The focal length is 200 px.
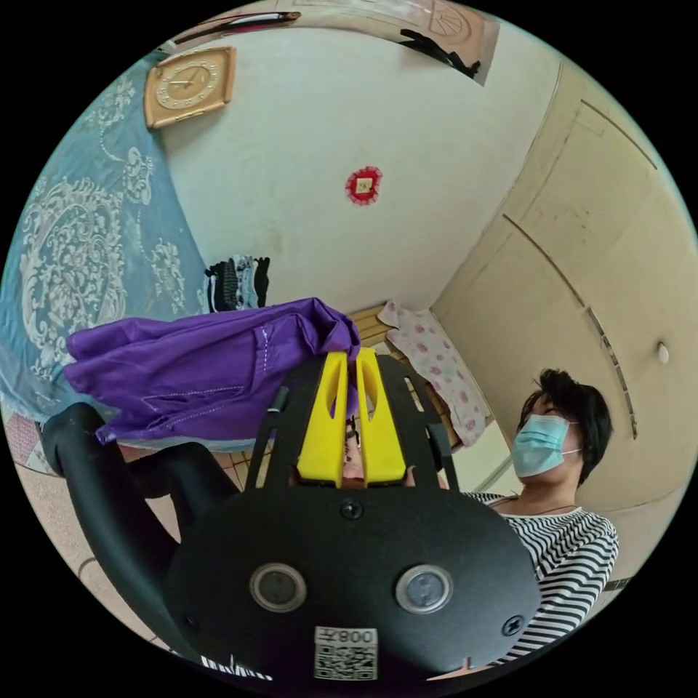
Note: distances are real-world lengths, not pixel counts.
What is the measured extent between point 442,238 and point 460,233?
30.4cm

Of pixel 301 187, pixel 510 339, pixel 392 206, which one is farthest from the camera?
pixel 510 339

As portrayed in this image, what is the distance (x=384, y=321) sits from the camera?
8.063ft

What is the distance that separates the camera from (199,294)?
0.906 m

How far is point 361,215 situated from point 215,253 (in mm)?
1065

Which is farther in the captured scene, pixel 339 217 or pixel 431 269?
pixel 431 269

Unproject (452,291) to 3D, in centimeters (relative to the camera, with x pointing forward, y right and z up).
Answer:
(289.4, 158.5, 98.1)

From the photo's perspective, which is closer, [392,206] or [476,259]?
[392,206]

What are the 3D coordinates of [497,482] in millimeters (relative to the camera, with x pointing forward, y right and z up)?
(2286, 2244, -1955)

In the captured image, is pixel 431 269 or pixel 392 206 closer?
pixel 392 206

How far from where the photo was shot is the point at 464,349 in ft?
9.717

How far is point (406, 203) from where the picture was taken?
53.42 inches

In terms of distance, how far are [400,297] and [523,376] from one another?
6.640ft

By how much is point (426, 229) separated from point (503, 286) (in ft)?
4.341

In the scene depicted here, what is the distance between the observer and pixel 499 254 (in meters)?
2.024

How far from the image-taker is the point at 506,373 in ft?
7.819

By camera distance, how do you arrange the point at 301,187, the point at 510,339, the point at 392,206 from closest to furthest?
the point at 301,187 < the point at 392,206 < the point at 510,339

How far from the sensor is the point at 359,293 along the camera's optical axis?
2.221 meters

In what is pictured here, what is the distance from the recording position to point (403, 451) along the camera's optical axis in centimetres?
6.7

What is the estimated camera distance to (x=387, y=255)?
1856 mm

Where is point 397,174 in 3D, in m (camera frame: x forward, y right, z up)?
(1.092, 0.325, 1.270)

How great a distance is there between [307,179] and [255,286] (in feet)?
2.347

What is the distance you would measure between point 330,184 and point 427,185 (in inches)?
33.05
